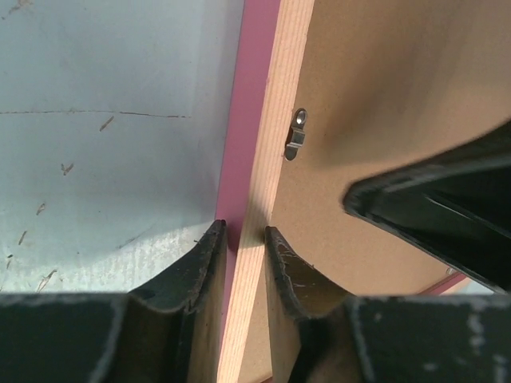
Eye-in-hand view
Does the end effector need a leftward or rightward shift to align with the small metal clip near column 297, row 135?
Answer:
right
